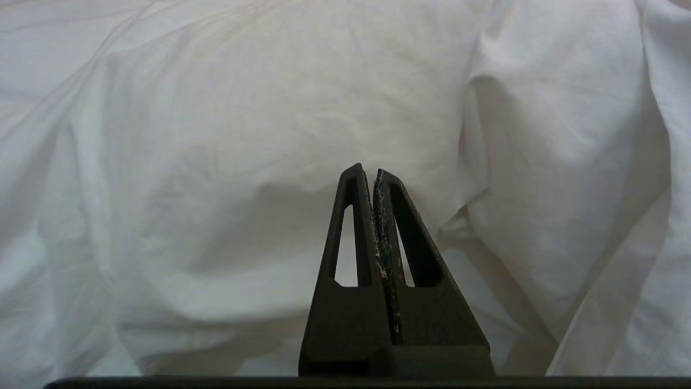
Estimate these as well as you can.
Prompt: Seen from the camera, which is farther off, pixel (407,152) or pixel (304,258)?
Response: pixel (304,258)

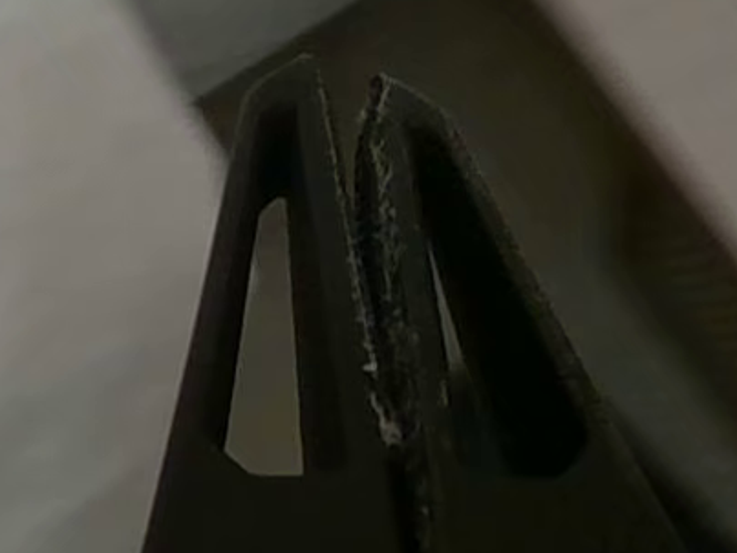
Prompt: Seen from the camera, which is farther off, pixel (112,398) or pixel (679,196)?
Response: pixel (679,196)

